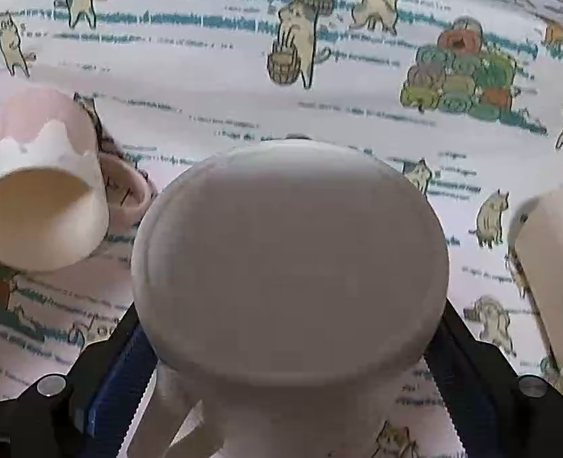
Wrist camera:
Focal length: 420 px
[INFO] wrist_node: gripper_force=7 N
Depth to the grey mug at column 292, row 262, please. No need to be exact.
It's roughly 10cm from the lens.

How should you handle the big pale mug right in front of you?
Grip it gently but firmly and avoid knocking it against anything, since it could chip or crack.

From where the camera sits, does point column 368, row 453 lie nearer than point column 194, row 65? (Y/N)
Y

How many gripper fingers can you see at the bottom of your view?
Two.

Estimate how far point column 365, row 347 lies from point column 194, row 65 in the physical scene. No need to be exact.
The distance is about 20cm.

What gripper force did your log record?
The log recorded a gripper force of 7 N.

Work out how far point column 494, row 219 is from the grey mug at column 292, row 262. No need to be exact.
Just about 24cm.

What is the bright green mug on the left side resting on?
The mug on the left is pink and cream rather than green, and it's resting on a patterned cloth.

